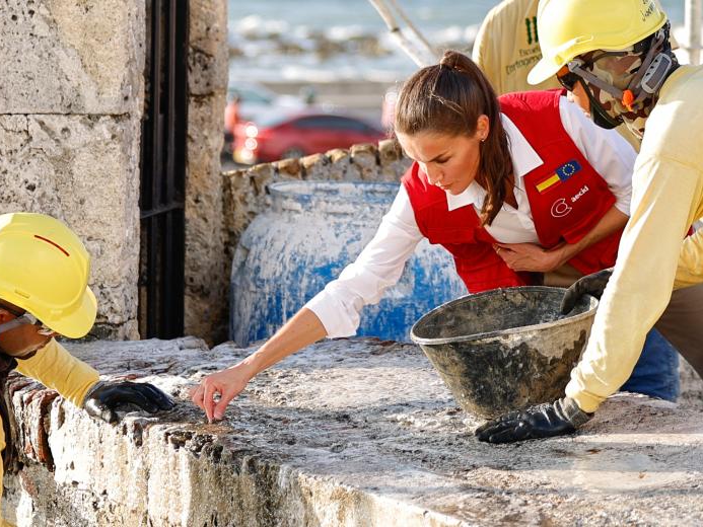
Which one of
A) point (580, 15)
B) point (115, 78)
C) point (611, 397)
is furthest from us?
point (115, 78)

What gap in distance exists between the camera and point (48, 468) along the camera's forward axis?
6.25 metres

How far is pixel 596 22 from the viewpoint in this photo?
4.75 metres

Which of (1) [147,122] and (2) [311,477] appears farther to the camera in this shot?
(1) [147,122]

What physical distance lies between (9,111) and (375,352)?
151cm

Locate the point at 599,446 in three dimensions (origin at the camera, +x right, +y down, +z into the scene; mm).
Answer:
(614, 454, 5097)

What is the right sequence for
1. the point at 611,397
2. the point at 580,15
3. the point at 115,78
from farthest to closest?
1. the point at 115,78
2. the point at 611,397
3. the point at 580,15

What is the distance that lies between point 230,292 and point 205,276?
34cm

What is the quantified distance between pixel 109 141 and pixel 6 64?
1.44 feet

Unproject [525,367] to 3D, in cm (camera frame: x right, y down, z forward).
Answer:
(44, 26, 516)

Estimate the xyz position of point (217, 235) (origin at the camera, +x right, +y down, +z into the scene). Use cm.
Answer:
(-59, -12, 898)

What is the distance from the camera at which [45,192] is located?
7.18 metres

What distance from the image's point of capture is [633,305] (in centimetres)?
447

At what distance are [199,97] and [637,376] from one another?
2.99 metres

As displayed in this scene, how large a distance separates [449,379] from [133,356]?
1937mm

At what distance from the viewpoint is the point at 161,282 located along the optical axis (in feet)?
28.5

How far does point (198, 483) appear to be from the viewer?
209 inches

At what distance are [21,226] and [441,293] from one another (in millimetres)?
3024

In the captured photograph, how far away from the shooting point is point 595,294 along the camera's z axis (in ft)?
17.7

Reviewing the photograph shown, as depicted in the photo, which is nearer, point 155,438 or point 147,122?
point 155,438

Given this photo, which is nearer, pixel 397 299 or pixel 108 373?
pixel 108 373

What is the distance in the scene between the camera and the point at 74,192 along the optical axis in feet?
23.6

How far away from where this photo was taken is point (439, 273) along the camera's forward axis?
7840 millimetres
